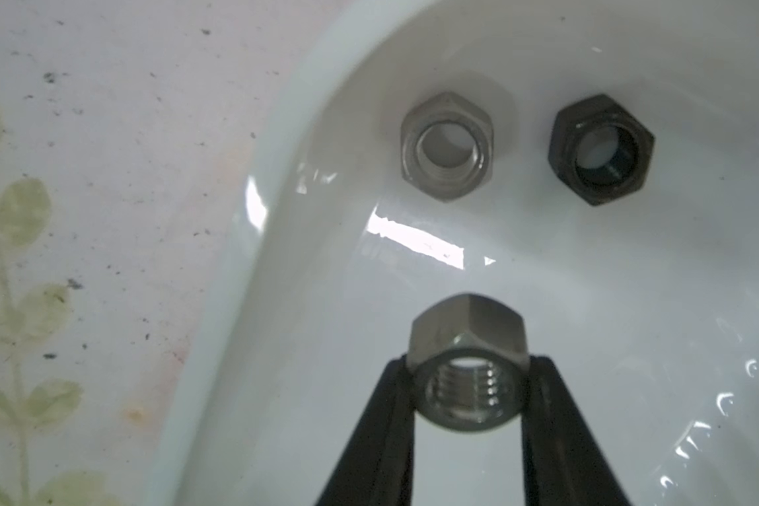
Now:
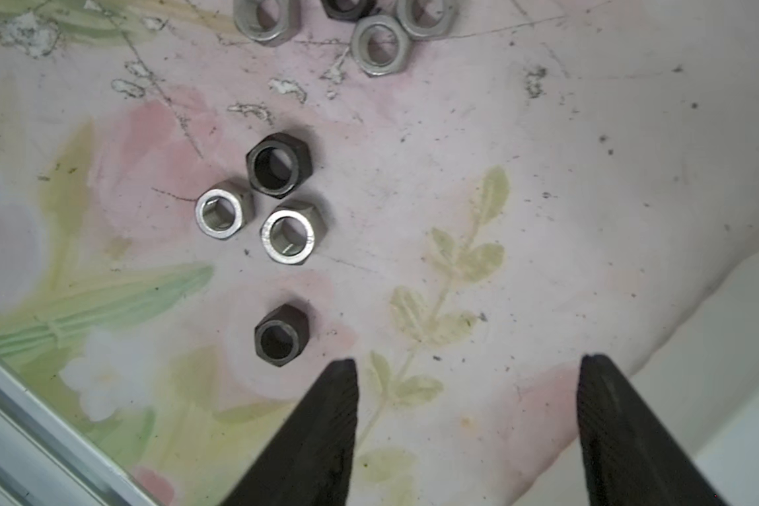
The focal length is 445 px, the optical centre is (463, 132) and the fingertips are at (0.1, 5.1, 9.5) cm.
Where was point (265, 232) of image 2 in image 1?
out of view
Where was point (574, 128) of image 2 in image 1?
out of view
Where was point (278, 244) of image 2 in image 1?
out of view
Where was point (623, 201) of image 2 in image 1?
[170, 40]
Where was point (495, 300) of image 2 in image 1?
[76, 256]
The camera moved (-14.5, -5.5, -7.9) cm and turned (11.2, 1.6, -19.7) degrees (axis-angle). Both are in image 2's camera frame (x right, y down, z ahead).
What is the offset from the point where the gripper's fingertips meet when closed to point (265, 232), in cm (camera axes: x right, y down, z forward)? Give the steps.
In image 1: out of view, so can't triangulate
Depth by eye ≈ 19.2 cm
Right of the camera ≈ -8.5 cm
Down from the camera ≈ 4.0 cm
Offset = (right, down, depth) - fingertips = (-8.5, 4.0, 19.2) - (0.1, 5.1, 9.5) = (-8.6, -1.1, 9.7) cm
Would closing now pinch that exact spot? no
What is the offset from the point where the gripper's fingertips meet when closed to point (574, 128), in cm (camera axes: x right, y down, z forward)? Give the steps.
In image 1: out of view, so can't triangulate
Depth by eye ≈ 19.8 cm
Right of the camera = (x - centre x) · depth / focal length = (574 - 463) · 19.8 / 445 = 4.9 cm
Down from the camera = (y - centre y) · depth / focal length = (128 - 132) · 19.8 / 445 = -0.2 cm
Offset = (right, down, depth) - fingertips = (4.9, -0.2, 19.8) - (0.1, 5.1, 9.5) = (4.8, -5.3, 10.3) cm
Would closing now pinch that exact spot? no
